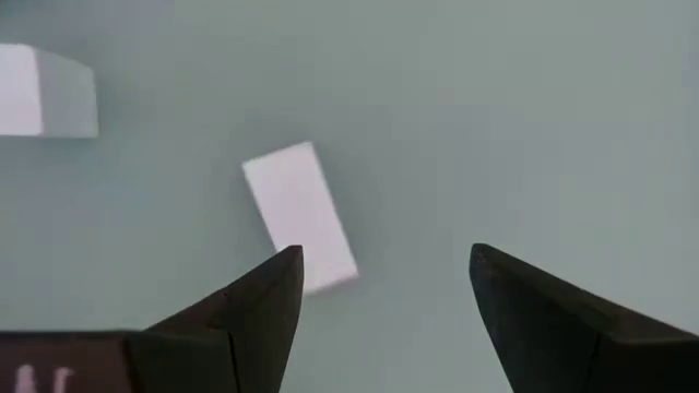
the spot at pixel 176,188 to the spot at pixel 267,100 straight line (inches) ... 2
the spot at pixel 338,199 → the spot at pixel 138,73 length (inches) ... 4
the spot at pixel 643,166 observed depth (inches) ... 7
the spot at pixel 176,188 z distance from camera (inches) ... 6
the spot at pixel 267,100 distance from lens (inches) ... 6
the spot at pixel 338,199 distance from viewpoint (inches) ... 6
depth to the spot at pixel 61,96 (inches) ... 5
